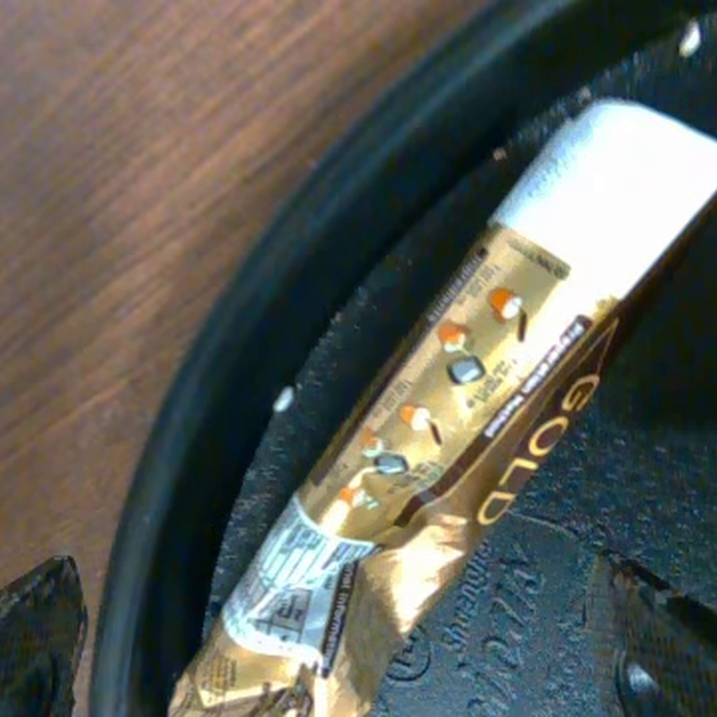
(1) Depth reading at the shallow black bin near 686,480?
Solution: approx. 0.117 metres
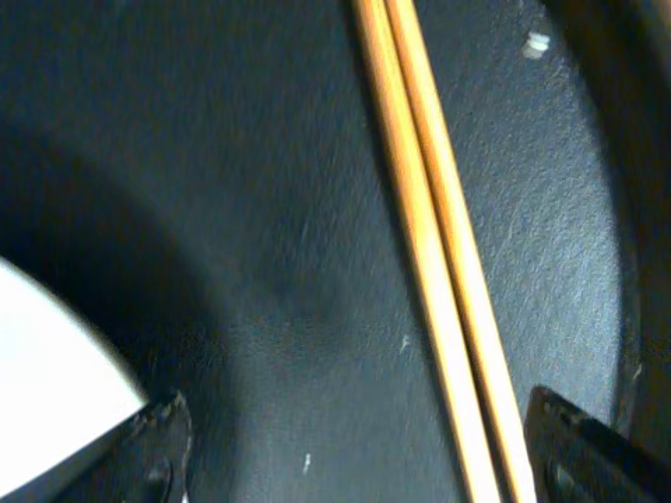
(2) Depth reading at the black tray near 147,148?
Solution: approx. 0.120 metres
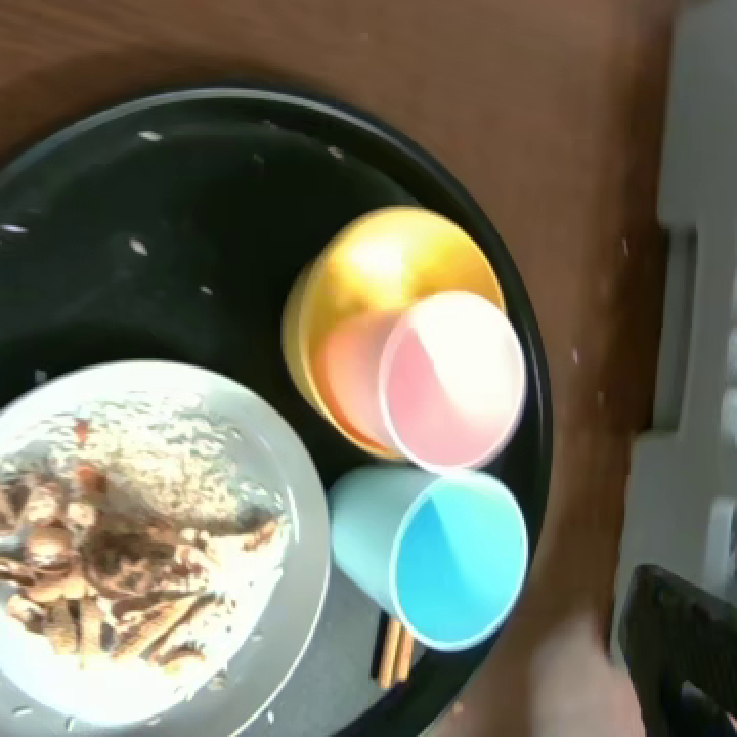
(3) Depth reading at the round speckled tray near 127,246?
Solution: approx. 0.305 metres
